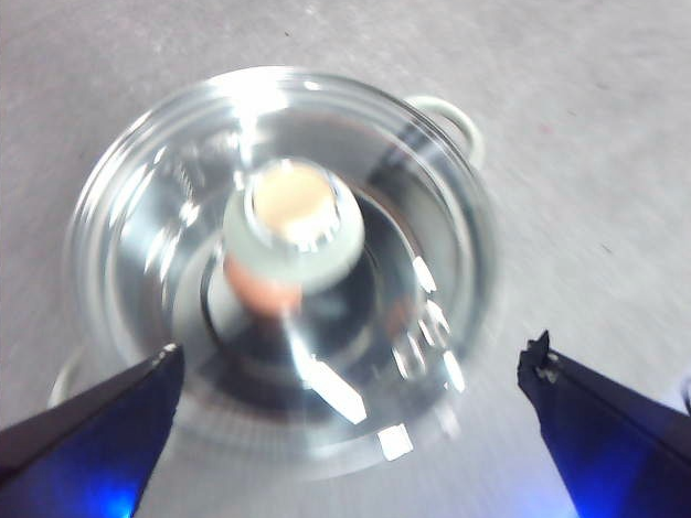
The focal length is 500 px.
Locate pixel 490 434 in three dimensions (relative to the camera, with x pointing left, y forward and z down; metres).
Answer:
(-0.024, 0.084, 0.030)

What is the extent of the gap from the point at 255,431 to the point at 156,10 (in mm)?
526

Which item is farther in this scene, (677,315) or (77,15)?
(77,15)

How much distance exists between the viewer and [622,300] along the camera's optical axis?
1.477ft

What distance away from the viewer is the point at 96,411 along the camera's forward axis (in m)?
0.077

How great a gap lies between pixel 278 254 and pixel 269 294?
0.031 m

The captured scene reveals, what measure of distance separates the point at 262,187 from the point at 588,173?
0.375 m

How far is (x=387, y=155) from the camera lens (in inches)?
13.64

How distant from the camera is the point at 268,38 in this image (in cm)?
50.2

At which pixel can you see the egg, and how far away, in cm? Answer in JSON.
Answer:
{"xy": [261, 289], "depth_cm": 27.1}

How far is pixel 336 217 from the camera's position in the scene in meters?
0.256

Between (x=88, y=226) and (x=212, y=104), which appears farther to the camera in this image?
(x=212, y=104)

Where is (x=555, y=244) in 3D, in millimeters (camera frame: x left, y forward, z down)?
(-195, 463, -14)

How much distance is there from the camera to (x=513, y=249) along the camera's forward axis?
1.502ft

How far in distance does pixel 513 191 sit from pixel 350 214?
26.4 cm

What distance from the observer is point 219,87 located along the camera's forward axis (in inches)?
12.49

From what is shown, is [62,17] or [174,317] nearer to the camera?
[174,317]

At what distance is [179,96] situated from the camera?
314 mm
